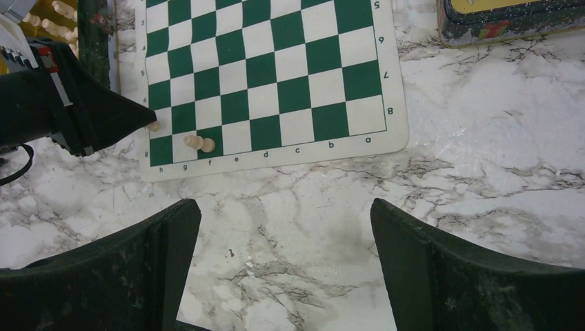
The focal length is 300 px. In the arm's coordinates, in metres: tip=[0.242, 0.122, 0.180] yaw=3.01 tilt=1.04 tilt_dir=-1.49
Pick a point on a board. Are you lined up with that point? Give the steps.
Board: at (269, 75)
Spot straight below the gripper: (345, 205)
Error right in the picture ≈ -0.080 m
Error up in the picture ≈ 0.148 m
Picture right, in the arm's axes = (cos(yaw), sin(yaw)) = (cos(3.01), sin(3.01)) = (-0.991, 0.131)
Picture up, in the arm's axes = (-sin(yaw), cos(yaw)) = (-0.131, -0.991)
Move = error right × picture right + error up × picture up = -0.080 × (-0.991, 0.131) + 0.148 × (-0.131, -0.991) = (0.060, -0.157) m
New position = tip + move = (0.242, 0.122) + (0.060, -0.157) = (0.302, -0.035) m
Length of the move = √(0.060² + (-0.157)²) = 0.168 m
Lined up (within 0.02 m)? 0.168 ≥ 0.02, so no
